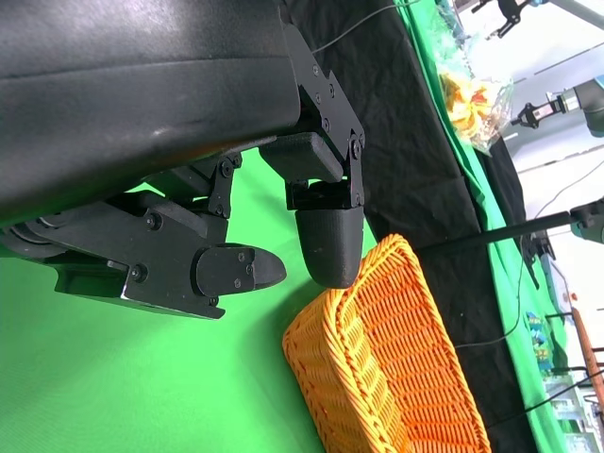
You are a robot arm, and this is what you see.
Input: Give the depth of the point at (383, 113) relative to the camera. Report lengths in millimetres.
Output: Maybe 755 millimetres.
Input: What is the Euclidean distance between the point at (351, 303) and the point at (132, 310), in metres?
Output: That's roughly 0.248 metres.
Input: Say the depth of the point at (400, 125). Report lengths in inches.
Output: 29.4 inches from the camera.
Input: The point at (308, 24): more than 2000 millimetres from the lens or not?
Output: No.
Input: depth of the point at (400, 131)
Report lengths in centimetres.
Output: About 75.1 centimetres from the camera.
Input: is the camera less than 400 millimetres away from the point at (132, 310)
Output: Yes.
